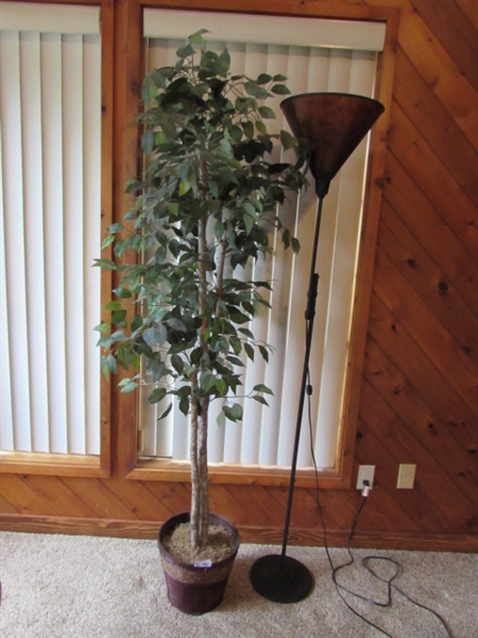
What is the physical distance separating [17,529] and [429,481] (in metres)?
1.73

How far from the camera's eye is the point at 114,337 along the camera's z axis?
4.46 ft

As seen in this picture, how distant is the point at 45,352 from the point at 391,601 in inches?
63.3

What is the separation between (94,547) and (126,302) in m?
1.00

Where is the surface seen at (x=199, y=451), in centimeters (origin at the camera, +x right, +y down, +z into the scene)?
(-14, 45, 150)

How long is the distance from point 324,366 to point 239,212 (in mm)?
776

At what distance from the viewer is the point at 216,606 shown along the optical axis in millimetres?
1520

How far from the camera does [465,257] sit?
65.7 inches

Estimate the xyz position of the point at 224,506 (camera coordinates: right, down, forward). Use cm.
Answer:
(-6, 79, 184)

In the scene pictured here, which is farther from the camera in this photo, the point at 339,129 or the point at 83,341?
the point at 83,341

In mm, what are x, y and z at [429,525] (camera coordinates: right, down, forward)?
(809, 877, 1859)

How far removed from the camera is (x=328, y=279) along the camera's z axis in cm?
171

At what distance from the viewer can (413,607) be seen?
5.13 feet

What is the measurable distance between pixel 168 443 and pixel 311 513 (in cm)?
67

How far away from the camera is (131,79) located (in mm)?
1540

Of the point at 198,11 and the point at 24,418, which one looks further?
the point at 24,418

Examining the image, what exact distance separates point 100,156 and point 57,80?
0.98ft

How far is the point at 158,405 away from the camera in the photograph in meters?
1.79

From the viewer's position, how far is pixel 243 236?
135 cm

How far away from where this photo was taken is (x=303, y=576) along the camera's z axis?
5.42ft

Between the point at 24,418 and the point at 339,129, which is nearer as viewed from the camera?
the point at 339,129
